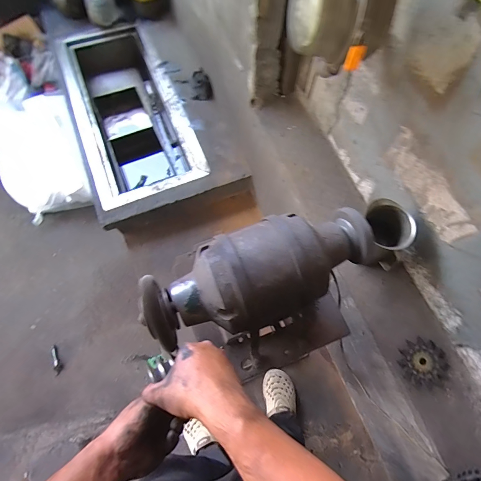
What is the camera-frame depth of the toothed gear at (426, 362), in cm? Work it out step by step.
Edge pixels: (397, 361), (448, 362)
Real size parallel to the image plane ≈ 14.1 cm
Apparent size = √((448 - 397)² + (362 - 361)²) = 51 px
Focal length ≈ 300 px
Depth = focal length · real size / apparent size = 300 · 14.1 / 51 = 82.9 cm
